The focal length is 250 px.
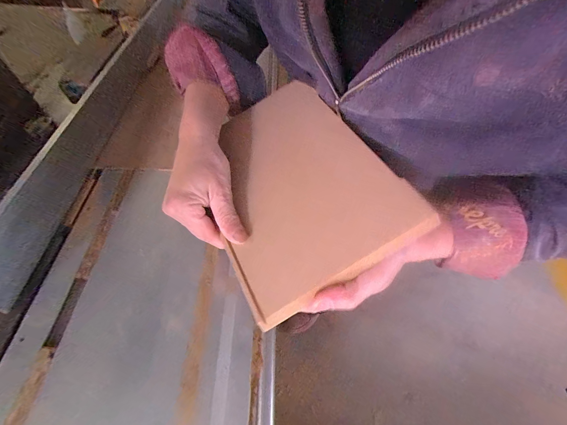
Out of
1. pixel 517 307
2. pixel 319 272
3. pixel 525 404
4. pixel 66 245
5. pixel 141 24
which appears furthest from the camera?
pixel 517 307

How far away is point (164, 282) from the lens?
1.188ft

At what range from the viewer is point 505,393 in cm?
103.7

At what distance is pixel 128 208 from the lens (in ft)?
1.39

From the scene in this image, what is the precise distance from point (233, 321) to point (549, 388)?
4.881ft

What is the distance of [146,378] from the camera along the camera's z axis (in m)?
0.30

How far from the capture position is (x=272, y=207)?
286 mm

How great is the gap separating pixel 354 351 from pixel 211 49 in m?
1.21

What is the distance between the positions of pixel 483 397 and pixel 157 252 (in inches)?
55.21

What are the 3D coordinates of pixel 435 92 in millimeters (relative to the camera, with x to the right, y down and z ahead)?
(110, -87, 181)

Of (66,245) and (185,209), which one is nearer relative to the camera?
(185,209)

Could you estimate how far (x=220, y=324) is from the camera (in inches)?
12.99

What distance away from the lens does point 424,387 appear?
1046 millimetres

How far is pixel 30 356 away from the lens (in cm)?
29.9

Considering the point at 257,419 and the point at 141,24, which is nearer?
the point at 257,419

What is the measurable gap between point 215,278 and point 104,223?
21.2cm

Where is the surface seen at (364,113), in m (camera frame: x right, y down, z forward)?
(0.079, -0.097, 0.242)

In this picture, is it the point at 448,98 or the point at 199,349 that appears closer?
the point at 448,98

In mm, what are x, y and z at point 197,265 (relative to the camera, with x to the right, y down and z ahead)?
(-130, 81, 376)

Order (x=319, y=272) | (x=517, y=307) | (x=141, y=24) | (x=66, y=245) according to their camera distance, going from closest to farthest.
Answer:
(x=319, y=272)
(x=66, y=245)
(x=141, y=24)
(x=517, y=307)

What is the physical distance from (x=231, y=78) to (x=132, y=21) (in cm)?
56.8

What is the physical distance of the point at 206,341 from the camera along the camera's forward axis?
0.32 meters

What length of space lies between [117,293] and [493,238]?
46.2 cm
